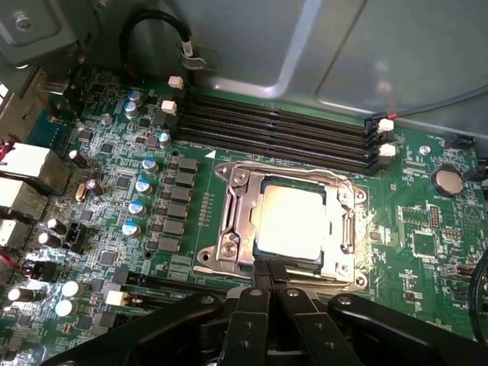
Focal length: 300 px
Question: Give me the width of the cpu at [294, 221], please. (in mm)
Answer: 41 mm

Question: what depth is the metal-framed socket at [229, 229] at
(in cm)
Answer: 17.7 cm

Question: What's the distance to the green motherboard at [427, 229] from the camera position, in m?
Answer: 0.199 m

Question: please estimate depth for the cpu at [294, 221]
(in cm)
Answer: 18.1 cm

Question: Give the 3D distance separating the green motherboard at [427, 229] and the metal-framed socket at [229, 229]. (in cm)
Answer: 13.3 cm

